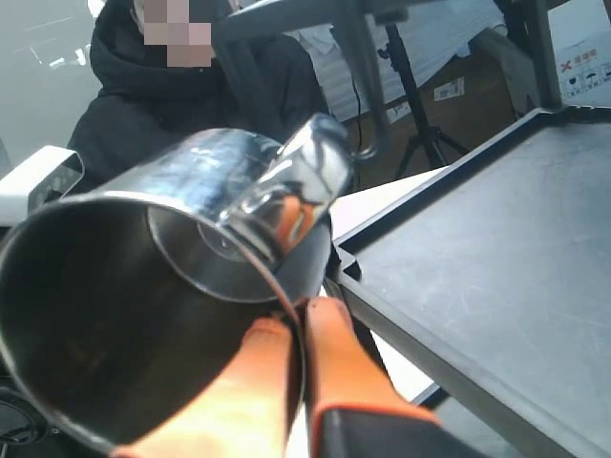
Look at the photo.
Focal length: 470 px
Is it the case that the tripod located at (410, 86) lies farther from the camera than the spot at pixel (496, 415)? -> yes
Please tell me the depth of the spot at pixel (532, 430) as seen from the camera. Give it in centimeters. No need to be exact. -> 15 cm
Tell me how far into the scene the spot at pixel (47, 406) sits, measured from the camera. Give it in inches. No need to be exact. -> 5 in
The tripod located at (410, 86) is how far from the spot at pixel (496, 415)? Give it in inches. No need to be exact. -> 49 in
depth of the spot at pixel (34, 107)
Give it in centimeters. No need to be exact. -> 137 cm
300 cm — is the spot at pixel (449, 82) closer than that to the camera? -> yes
